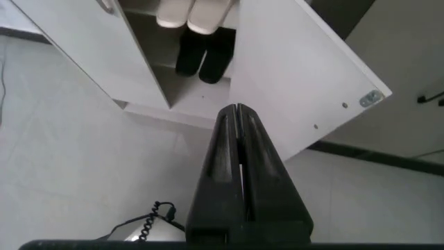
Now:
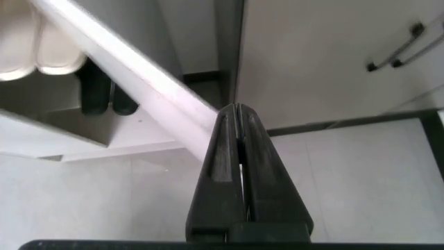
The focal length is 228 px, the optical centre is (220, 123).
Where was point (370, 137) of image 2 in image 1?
[393, 178]
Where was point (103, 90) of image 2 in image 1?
[195, 59]
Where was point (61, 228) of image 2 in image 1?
[106, 163]
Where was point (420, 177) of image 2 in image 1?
[432, 230]
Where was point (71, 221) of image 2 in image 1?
[116, 161]
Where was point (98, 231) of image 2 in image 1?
[135, 176]
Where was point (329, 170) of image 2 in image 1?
[347, 194]
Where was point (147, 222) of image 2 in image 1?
[177, 183]
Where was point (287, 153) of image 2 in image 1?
[314, 166]
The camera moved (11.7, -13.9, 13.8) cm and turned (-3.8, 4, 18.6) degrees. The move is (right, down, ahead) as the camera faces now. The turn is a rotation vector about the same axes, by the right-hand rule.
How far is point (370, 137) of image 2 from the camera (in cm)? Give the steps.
In image 1: (393, 178)
Lens distortion: small
With the camera's turn undone = (393, 178) rotated by (3.8, -4, -18.6) degrees = (374, 108)
Disparity in y = 108 − 137 = -29 px
Pixels from centre = 108 − 123 = -15 px
Depth = (focal length × move down − pixels from centre × move ahead) ÷ disparity = (228 × (-13.9) − (-15) × 13.8) ÷ (-29) = (-3169.2 − (-207)) ÷ (-29) = -2962.2 ÷ (-29) = 102.1 cm
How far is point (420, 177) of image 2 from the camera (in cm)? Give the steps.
In image 1: (432, 230)
Lens distortion: small
With the camera's turn undone = (432, 230) rotated by (3.8, -4, -18.6) degrees = (419, 142)
Disparity in y = 142 − 177 = -35 px
Pixels from centre = 142 − 123 = 19 px
Depth = (focal length × move down − pixels from centre × move ahead) ÷ disparity = (228 × (-13.9) − 19 × 13.8) ÷ (-35) = (-3169.2 − 262.2) ÷ (-35) = -3431.4 ÷ (-35) = 98.0 cm
